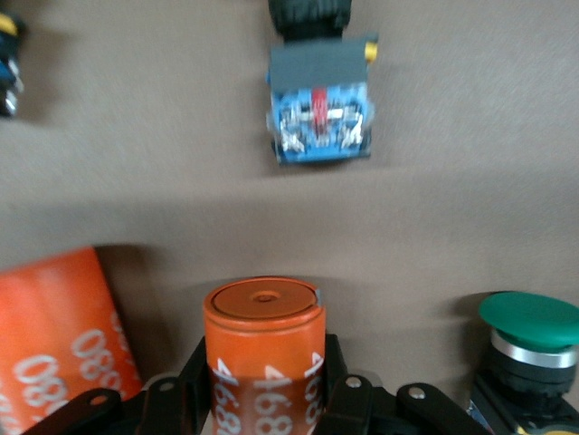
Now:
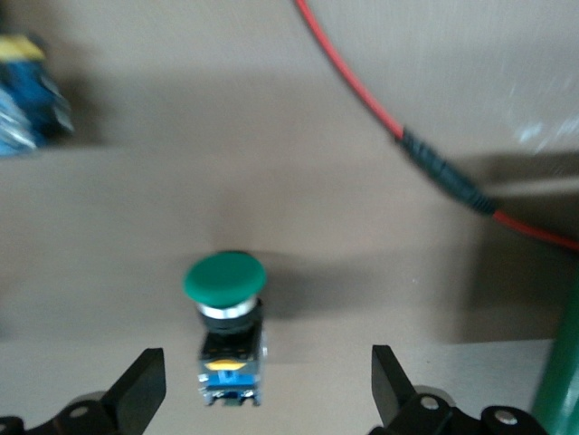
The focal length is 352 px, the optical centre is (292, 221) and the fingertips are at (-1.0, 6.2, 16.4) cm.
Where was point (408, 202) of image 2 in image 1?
out of view
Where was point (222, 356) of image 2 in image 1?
[555, 426]
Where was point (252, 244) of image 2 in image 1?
[532, 284]
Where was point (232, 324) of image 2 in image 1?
[564, 378]
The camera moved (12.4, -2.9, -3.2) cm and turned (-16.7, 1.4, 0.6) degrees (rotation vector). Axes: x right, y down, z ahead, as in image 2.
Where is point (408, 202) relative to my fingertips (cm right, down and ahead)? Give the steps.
Match in image 1: out of view, so can't triangulate
Depth by eye ~ 17.2 cm
Right of the camera = (x - centre x) * depth / focal length = (408 - 292) * 17.2 / 352 = 5.7 cm
Down from the camera = (y - centre y) * depth / focal length = (202 - 221) * 17.2 / 352 = -0.9 cm
Offset = (right, down, depth) - fingertips = (5.7, -0.9, 17.2) - (-1.0, 6.2, 16.4) = (6.7, -7.1, 0.8) cm
Between the fingers? no
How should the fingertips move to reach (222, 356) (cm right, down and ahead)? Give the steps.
Match in image 1: (555, 426)
Lens distortion: small
Corrected for the turn = (555, 426) rotated by (16.7, -1.4, -0.6) degrees = (516, 301)
Shift in x = 516 - 222 = 294 px
Pixels from centre = 516 - 292 = 224 px
Depth = (focal length * move right - pixels from centre * move ahead) / shift = (352 * 12.4 - 224 * (-3.2)) / 294 = (4364.8 - (-716.8)) / 294 = 5081.6 / 294 = 17.3 cm
Right of the camera = (x - centre x) * depth / focal length = (222 - 292) * 17.3 / 352 = -3.4 cm
Down from the camera = (y - centre y) * depth / focal length = (356 - 221) * 17.3 / 352 = 6.6 cm
Offset = (right, down, depth) - fingertips = (-3.4, 6.6, 17.3) - (-1.0, 6.2, 16.4) = (-2.4, 0.4, 0.9) cm
Between the fingers? maybe
